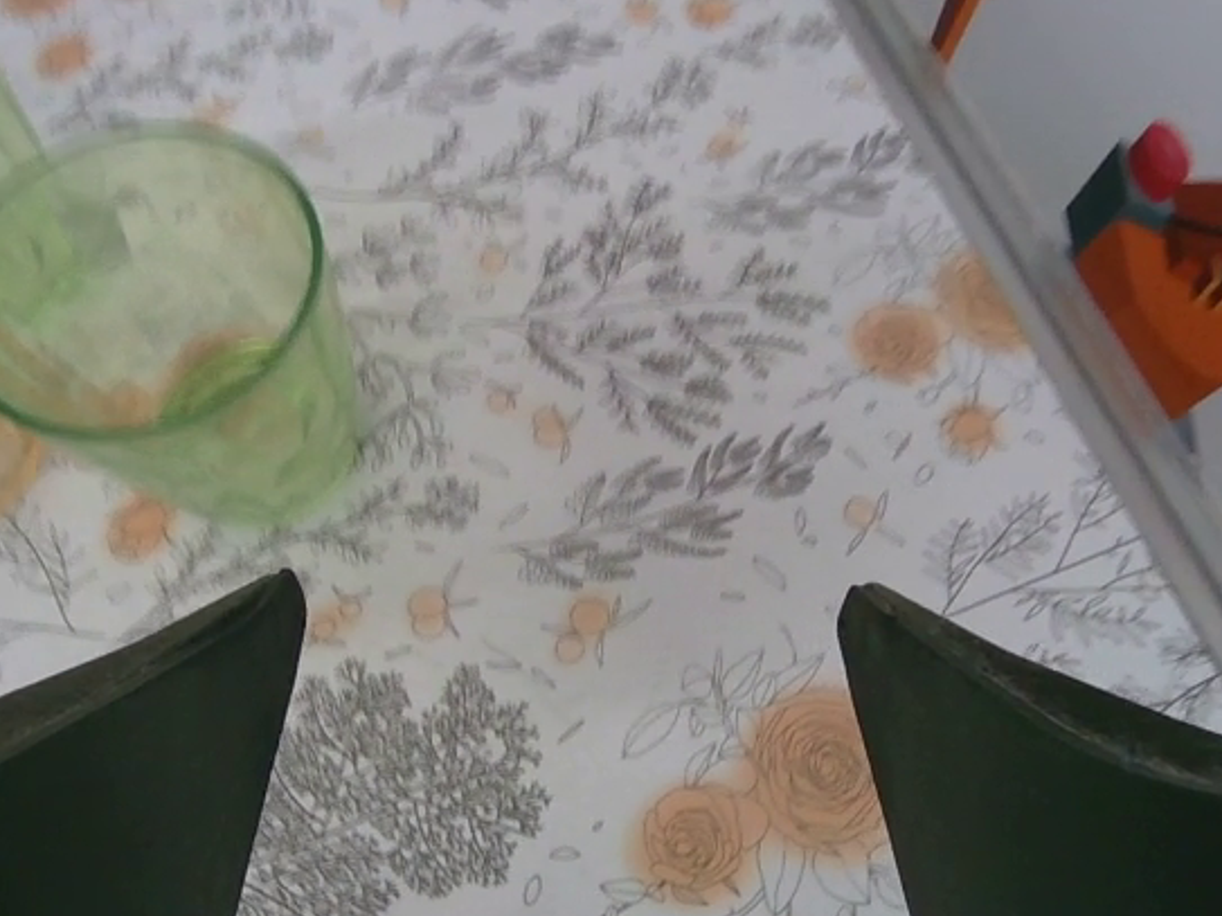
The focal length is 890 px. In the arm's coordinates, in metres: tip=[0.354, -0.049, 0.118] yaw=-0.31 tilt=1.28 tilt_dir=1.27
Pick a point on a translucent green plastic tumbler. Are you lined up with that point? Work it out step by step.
Translucent green plastic tumbler: at (138, 300)
Going straight down, the gripper lands at: (578, 711)
Offset right in the image: about -0.128 m
Offset up in the image: about 0.109 m
Image right, in the arm's axes = (cos(yaw), sin(yaw)) = (cos(-0.31), sin(-0.31)) = (0.952, -0.305)
Image up, in the arm's axes = (-sin(yaw), cos(yaw)) = (0.305, 0.952)
Move = offset right * image right + offset up * image up = -0.128 * (0.952, -0.305) + 0.109 * (0.305, 0.952) = (-0.089, 0.143) m
Target = tip + move = (0.354, -0.049) + (-0.089, 0.143) = (0.265, 0.094) m
Distance to move = sqrt((-0.089)^2 + 0.143^2) = 0.168 m
Lined up (within 0.02 m)? 0.168 >= 0.02, so no
